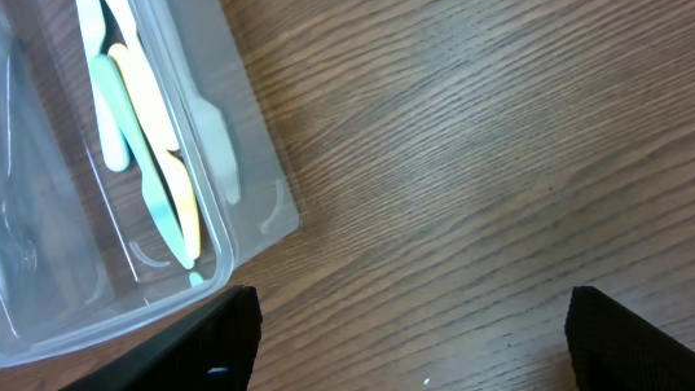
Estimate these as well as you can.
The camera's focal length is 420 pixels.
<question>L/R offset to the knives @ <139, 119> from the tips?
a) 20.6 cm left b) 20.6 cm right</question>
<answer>a</answer>
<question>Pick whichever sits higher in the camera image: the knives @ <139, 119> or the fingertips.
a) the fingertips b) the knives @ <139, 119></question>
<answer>b</answer>
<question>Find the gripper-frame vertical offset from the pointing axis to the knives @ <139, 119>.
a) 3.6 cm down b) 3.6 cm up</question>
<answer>a</answer>
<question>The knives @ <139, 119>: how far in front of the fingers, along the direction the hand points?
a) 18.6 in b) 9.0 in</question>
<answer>b</answer>
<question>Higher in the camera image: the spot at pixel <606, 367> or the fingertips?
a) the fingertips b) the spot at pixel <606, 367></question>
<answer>a</answer>
